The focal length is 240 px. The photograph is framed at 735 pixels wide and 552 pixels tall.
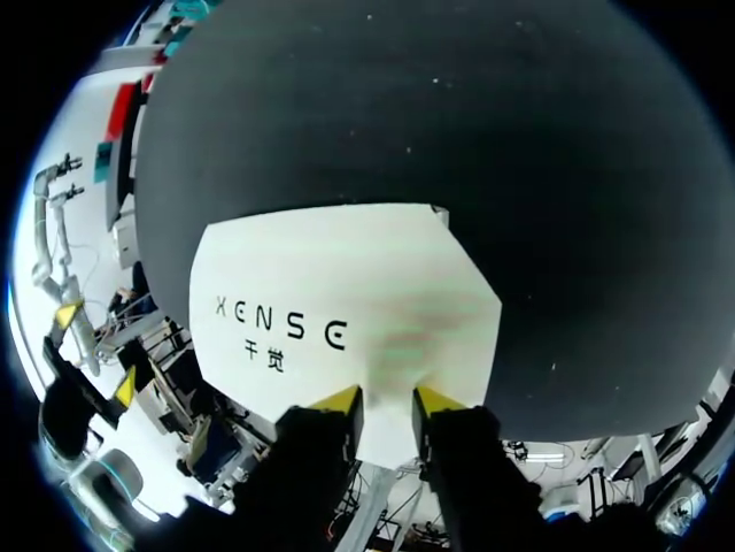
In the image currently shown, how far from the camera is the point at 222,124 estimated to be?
0.169m

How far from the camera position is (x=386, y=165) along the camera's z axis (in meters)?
0.139

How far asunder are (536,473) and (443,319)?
78.57 inches

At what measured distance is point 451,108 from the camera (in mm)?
111

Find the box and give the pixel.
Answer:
(346, 312)

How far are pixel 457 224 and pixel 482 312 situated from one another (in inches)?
2.29

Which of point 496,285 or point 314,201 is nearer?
point 496,285

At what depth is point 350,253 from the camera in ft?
0.429

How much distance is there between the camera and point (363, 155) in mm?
142

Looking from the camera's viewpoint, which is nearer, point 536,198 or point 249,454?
point 536,198

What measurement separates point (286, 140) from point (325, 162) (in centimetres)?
4.7

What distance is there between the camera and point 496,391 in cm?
17.0

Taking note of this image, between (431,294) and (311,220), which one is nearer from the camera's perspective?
(431,294)

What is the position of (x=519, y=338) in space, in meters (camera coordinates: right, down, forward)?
(0.095, 0.031, 0.148)

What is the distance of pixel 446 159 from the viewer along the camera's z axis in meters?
0.126

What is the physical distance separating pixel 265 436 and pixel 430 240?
324.4cm

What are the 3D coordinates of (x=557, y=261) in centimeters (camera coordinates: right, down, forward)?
(10.9, -2.1, 12.2)

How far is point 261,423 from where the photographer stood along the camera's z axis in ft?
7.365
